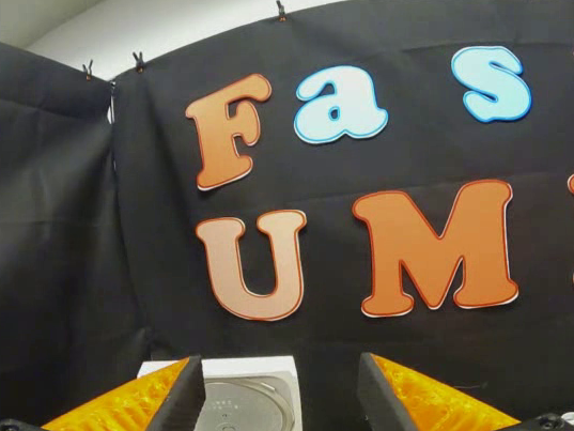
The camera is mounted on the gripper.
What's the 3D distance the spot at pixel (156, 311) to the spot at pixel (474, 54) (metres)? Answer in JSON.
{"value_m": 1.276}
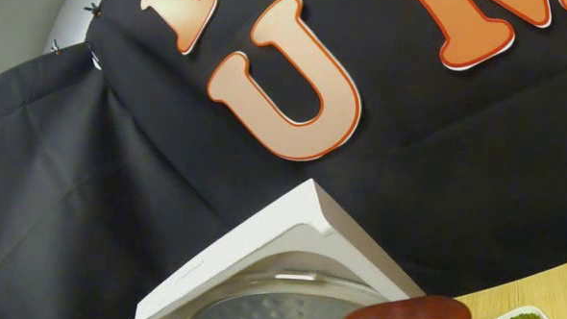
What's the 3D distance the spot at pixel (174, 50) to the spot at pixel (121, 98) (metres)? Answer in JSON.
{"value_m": 0.330}
